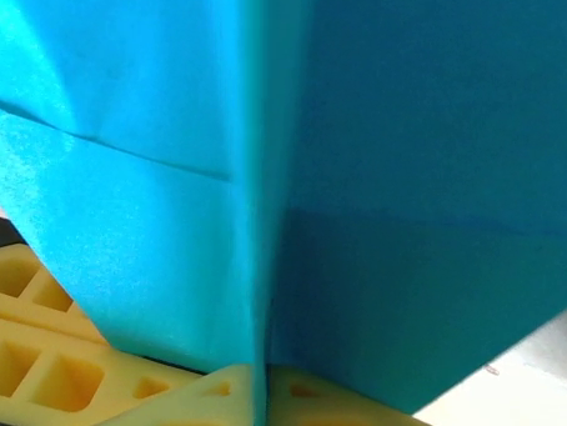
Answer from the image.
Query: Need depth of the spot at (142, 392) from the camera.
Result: The distance between the lens and the spot at (142, 392) is 0.092 m.
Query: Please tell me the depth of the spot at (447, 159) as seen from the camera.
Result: The image puts the spot at (447, 159) at a depth of 0.076 m.
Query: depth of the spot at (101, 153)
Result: From the lens, the spot at (101, 153) is about 0.067 m away.
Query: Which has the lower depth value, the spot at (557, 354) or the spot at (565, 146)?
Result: In this photo, of the spot at (557, 354) and the spot at (565, 146), the one closer to the camera is the spot at (565, 146).
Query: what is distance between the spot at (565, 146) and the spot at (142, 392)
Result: As the crow flies, the spot at (565, 146) to the spot at (142, 392) is 0.083 m.
